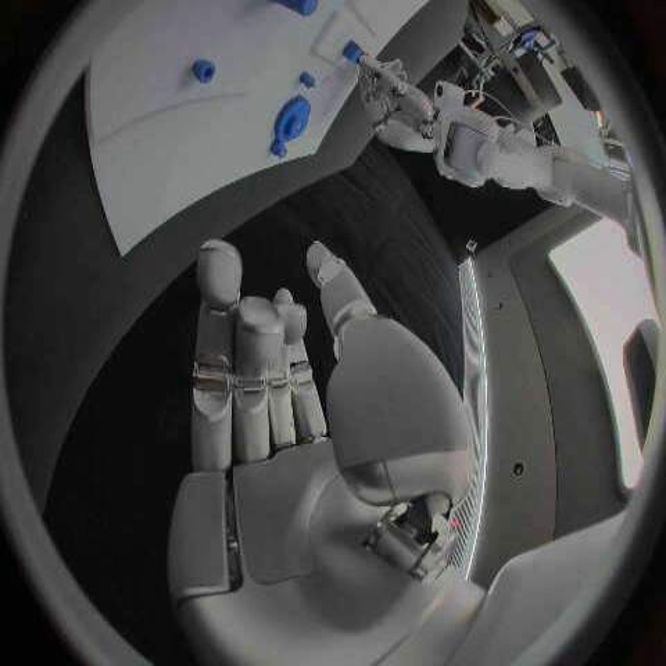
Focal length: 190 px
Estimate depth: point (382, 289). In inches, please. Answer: Point (382, 289) sits about 47.6 in away.
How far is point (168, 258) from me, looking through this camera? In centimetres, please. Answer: About 21.1 cm from the camera.
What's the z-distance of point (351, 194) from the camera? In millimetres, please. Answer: Maybe 1311 mm.
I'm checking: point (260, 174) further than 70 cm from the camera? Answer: nope
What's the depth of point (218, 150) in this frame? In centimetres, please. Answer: Its depth is about 15.1 cm.
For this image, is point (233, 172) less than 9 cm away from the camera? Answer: nope
